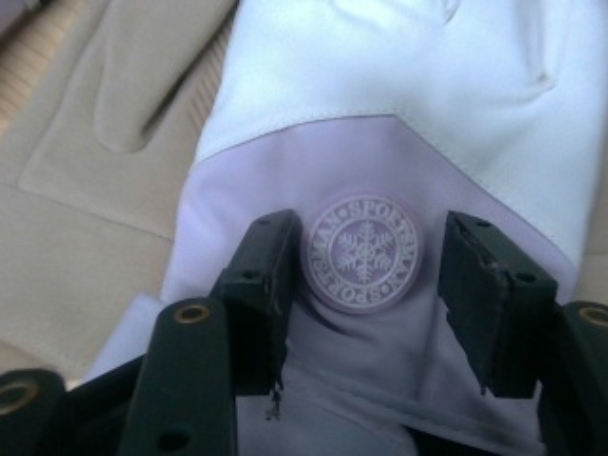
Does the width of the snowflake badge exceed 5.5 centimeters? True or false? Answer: False.
